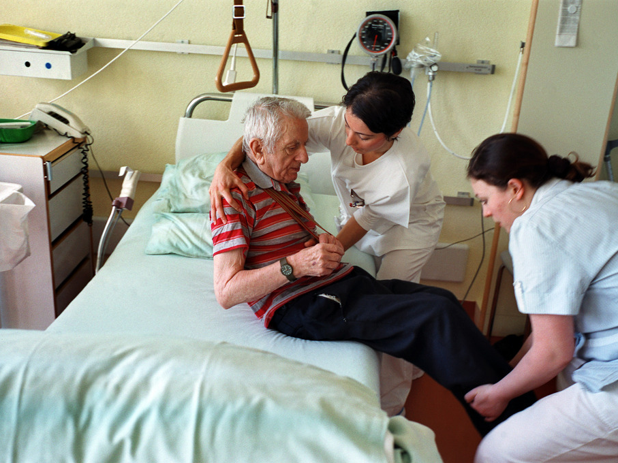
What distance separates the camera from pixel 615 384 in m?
1.33

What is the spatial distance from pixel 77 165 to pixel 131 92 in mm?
490

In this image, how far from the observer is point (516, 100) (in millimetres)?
2457

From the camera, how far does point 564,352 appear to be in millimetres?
1350

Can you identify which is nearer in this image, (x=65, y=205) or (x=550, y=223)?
(x=550, y=223)

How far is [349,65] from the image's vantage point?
8.96 ft

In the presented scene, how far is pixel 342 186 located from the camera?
2066 millimetres

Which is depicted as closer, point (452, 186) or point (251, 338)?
point (251, 338)

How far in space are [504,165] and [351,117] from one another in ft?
1.69

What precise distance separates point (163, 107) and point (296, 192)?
1.30 metres

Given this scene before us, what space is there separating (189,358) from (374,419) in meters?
0.29

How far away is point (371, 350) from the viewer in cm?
163

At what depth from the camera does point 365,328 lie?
161 centimetres

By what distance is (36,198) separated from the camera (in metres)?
2.24

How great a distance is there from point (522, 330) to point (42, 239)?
2245 mm

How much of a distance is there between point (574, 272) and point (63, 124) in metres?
2.15

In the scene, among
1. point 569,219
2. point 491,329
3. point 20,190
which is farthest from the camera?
point 491,329

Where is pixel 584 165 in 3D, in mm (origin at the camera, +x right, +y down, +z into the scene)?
(721, -174, 1473)

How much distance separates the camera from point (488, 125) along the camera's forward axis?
9.17ft

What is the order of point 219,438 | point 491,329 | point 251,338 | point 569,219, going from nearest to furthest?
point 219,438 < point 569,219 < point 251,338 < point 491,329

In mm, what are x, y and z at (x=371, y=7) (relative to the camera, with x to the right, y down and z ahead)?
(291, -1040, 2624)

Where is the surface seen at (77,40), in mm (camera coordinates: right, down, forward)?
(-1057, -872, 2583)

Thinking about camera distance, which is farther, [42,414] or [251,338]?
[251,338]
